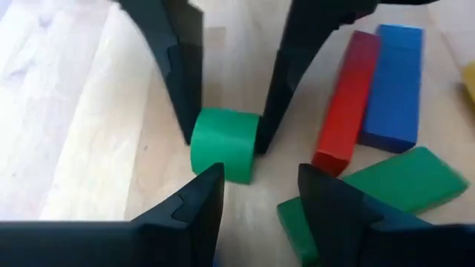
(1) Fill the blank with right or left so the sentence is incorrect for the camera view: 'The gripper is not to the ___ of the blue bar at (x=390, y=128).'
Solution: left
(2) Which way should the blue bar be pushed to move it toward the middle of the photo, left or right?
Solution: left
